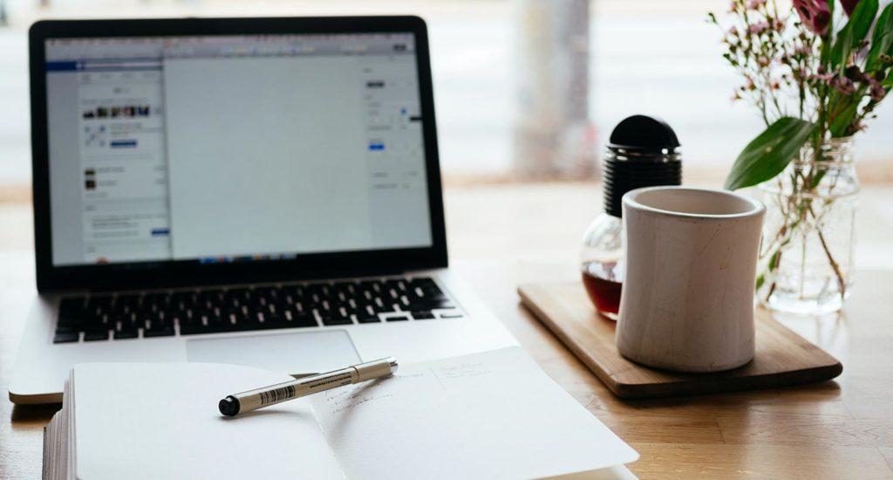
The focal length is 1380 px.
I'm curious how wide the laptop at (237, 198) is. -> ~302 millimetres
What is the length of the open notebook at (325, 428) at its widest or tallest, whichever is longer? -> ~319 millimetres
Longest side of the white ceramic mug at (690, 278) — how long? -> ~112 millimetres
Work out how long the glass bottle at (620, 176) is. -> ~132 millimetres
Can you tell whether the white ceramic mug at (690, 278) is broader than 190 millimetres? Yes or no? -> No
Please estimate how far the laptop keyboard at (249, 309) lies from the white ceramic mug at (690, 278). -> ~314 millimetres
